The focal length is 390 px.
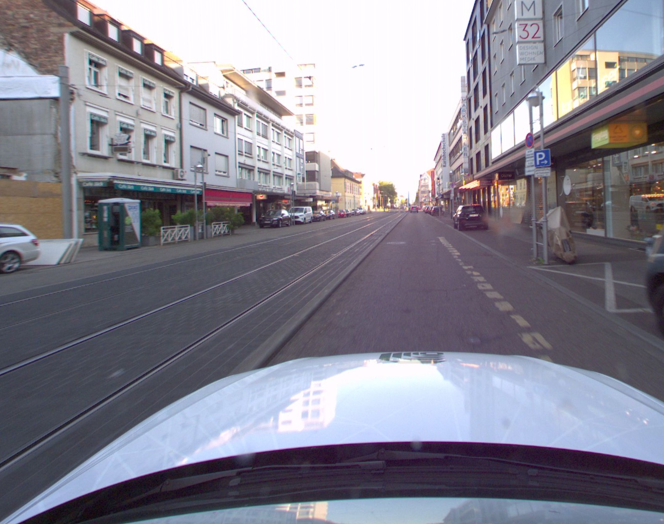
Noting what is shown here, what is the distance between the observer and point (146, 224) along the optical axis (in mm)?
21288

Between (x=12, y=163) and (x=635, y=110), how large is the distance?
25444 mm

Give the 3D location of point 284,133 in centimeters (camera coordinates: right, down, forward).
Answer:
(-581, -1625, 5042)

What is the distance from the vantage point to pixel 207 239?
25.3 meters

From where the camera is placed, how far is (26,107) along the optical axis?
20.6 metres

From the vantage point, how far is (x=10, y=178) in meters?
18.5

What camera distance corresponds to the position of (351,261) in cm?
1062

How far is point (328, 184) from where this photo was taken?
2957 inches

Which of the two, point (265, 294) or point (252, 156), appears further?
point (252, 156)

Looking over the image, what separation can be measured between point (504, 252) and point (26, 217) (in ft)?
64.1

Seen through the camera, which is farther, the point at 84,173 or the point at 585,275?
the point at 84,173

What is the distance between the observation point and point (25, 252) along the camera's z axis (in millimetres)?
14129

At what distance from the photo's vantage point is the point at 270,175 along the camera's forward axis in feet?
153

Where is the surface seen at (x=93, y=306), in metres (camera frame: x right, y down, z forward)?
(-3.62, 0.61, 7.17)

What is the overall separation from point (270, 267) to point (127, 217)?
39.4 feet

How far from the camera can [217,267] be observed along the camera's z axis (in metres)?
11.2

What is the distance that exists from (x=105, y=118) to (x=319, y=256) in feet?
56.6

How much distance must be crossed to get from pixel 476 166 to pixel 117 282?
34.9m

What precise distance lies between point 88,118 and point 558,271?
23082 millimetres

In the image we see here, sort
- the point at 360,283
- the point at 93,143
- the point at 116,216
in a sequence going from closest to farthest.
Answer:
1. the point at 360,283
2. the point at 116,216
3. the point at 93,143

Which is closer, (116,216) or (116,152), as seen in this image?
(116,216)

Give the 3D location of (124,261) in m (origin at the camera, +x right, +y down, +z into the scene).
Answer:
(-6.82, -0.14, 15.12)

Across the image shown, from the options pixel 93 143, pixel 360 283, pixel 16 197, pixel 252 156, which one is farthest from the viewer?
pixel 252 156
